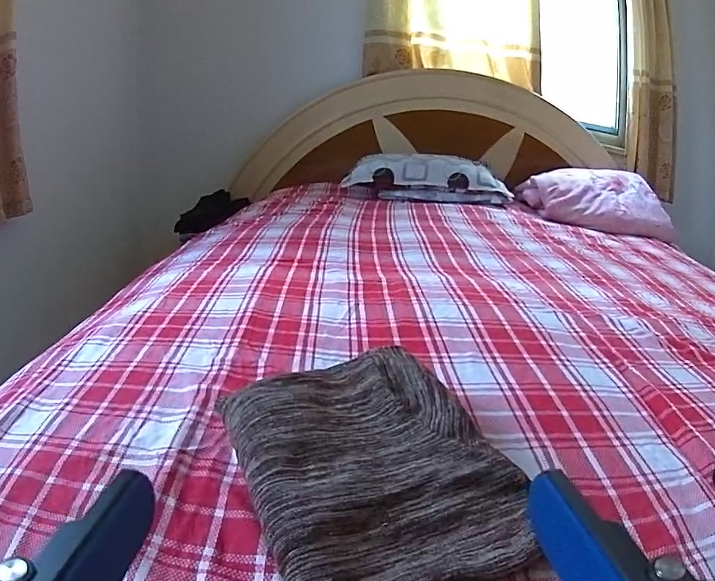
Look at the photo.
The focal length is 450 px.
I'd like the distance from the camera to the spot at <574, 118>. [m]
about 1.703m

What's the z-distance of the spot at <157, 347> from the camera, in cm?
about 48.6cm

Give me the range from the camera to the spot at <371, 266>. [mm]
about 798mm

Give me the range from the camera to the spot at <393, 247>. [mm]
about 909mm

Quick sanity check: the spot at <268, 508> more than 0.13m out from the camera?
yes

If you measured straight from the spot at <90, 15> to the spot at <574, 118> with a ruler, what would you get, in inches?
about 83.3in

